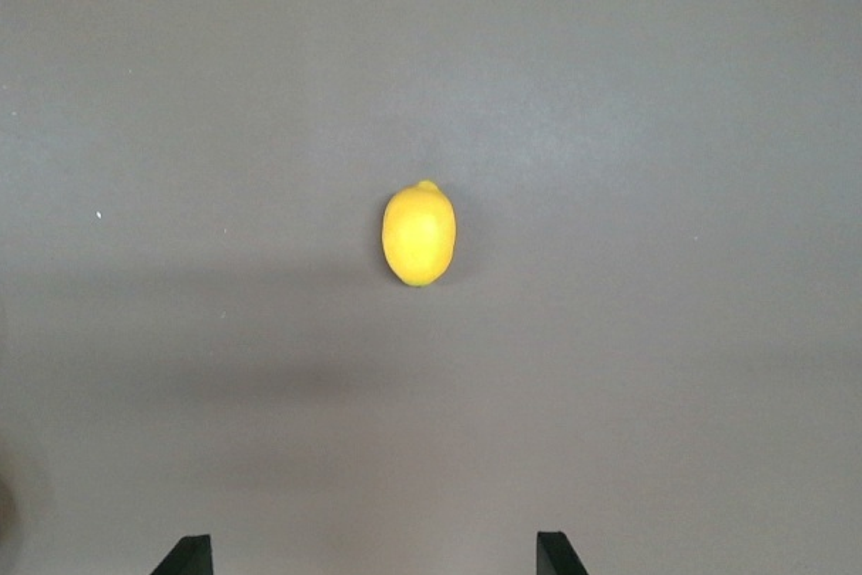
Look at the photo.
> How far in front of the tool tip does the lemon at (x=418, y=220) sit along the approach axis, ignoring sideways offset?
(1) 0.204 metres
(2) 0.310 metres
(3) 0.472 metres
2
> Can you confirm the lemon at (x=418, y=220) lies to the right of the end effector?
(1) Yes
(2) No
1
